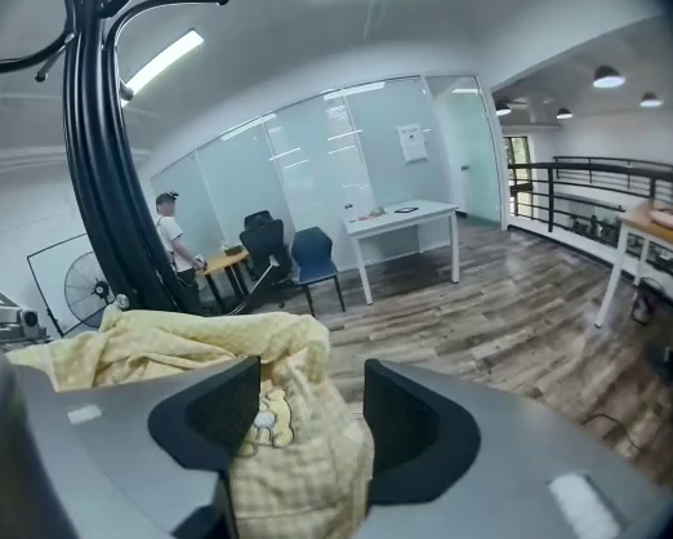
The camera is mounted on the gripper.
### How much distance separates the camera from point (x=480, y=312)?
Approx. 1353 mm

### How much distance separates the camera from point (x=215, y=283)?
Approx. 2723 mm

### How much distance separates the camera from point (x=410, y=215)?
Approx. 1616 mm

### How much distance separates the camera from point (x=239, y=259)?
Approx. 1976 mm

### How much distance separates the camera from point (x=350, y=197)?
Approx. 2414 mm

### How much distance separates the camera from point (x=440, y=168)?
Approx. 2260 mm

